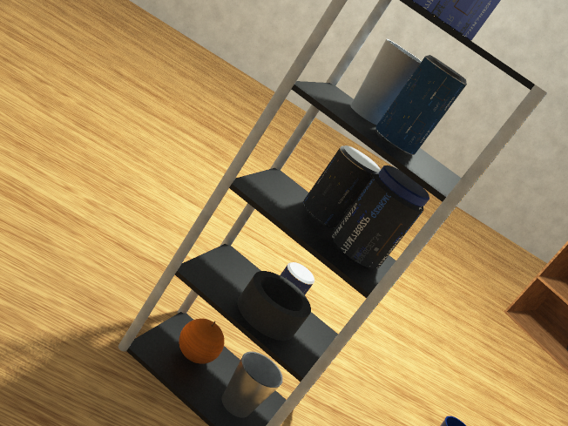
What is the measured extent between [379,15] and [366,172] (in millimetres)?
239

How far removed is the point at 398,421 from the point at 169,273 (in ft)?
2.055

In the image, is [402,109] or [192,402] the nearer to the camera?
[402,109]

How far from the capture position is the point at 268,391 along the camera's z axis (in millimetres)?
1025

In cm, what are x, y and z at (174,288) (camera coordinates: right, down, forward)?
(-21.1, 14.7, 127.1)

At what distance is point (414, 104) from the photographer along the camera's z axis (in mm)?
868

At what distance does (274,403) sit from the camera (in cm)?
113.6

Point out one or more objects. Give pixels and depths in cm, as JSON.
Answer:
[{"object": "can", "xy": [340, 185], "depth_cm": 97.0}]

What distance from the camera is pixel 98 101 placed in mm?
1827

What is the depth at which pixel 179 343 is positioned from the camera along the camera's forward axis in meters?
1.089

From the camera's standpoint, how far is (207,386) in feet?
3.523

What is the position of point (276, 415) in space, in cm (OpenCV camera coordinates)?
(-1.1, 29.5, 95.6)

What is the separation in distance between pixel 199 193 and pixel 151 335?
0.653 m

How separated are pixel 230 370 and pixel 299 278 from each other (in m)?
0.264

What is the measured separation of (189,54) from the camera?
280.9 cm

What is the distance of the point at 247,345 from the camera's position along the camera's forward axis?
1252mm
